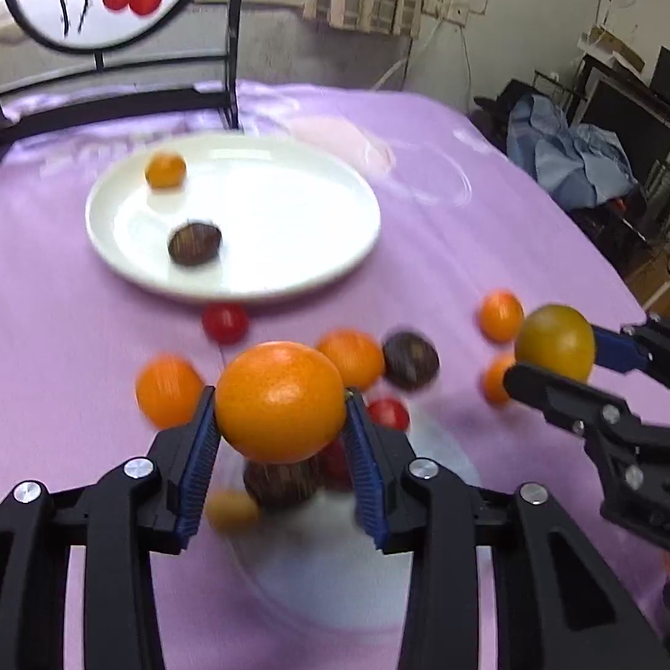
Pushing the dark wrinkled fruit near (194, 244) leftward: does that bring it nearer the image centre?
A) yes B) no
B) no

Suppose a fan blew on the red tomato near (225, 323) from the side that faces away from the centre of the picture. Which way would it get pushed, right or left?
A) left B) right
B) right

